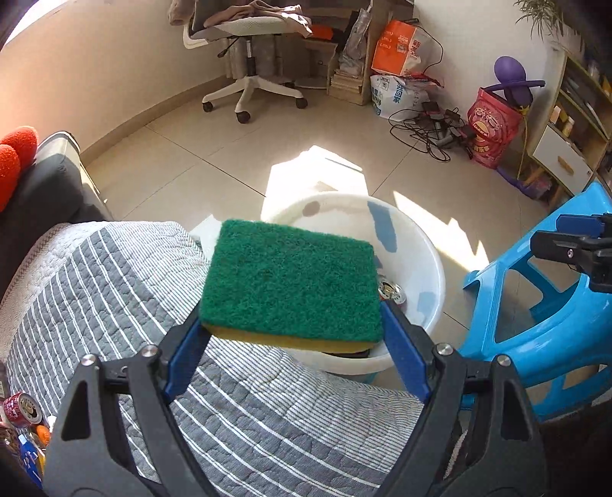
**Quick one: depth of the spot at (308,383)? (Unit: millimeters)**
approx. 179 millimeters

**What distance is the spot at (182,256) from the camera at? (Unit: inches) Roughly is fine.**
approx. 10 inches

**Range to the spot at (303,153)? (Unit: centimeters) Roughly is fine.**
approx. 84 centimeters

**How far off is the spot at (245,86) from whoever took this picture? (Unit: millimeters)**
approx. 1034 millimeters

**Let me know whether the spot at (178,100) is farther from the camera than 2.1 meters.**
nope

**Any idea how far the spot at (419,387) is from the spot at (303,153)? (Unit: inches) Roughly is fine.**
approx. 34 inches

